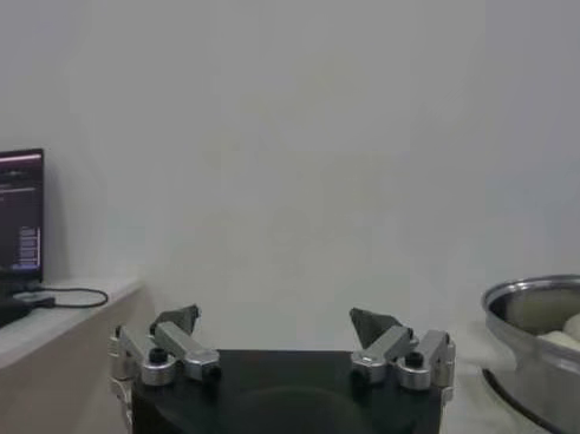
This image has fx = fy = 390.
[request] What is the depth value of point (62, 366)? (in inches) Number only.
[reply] 29.6
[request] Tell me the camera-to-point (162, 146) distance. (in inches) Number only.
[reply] 28.0
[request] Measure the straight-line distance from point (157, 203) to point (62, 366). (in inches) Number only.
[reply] 15.6
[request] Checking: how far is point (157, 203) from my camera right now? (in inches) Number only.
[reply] 28.2
